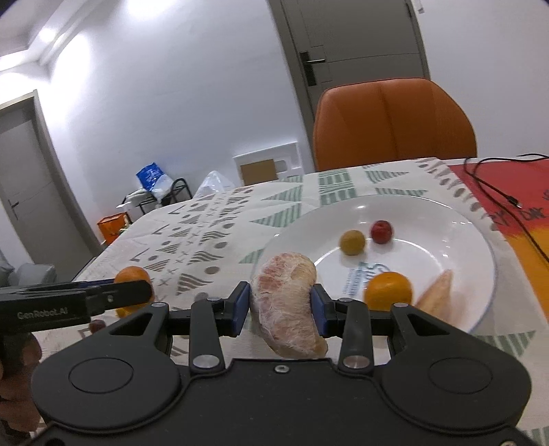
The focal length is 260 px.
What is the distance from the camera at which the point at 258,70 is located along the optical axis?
1.437m

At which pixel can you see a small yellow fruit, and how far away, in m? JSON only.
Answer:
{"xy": [352, 242], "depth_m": 0.250}

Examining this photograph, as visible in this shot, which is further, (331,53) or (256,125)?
(256,125)

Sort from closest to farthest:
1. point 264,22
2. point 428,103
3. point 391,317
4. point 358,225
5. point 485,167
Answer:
point 391,317
point 358,225
point 485,167
point 428,103
point 264,22

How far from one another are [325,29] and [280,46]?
30.7cm

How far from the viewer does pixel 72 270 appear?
6.663 ft

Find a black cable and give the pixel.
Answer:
(511, 200)

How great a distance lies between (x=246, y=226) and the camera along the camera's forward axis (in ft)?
1.223

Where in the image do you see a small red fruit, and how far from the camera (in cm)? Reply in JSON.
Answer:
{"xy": [382, 232], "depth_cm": 24.9}

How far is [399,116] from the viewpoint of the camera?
2.085ft

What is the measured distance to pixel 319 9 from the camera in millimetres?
1153

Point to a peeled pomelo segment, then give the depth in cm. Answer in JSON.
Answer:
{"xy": [287, 302], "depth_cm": 11.6}

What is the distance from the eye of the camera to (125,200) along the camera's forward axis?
193.5cm

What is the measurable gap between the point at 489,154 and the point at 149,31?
2.303 metres

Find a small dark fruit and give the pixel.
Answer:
(98,325)

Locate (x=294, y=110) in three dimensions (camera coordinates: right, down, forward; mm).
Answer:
(81, -754, 1554)

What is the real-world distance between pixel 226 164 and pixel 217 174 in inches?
5.40

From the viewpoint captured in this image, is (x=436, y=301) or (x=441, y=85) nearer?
(x=436, y=301)

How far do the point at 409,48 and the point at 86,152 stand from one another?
9.494 feet

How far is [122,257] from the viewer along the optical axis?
418mm

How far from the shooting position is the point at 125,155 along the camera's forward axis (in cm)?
190.6

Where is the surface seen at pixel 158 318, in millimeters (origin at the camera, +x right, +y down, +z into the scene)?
(-42, 31, 75)
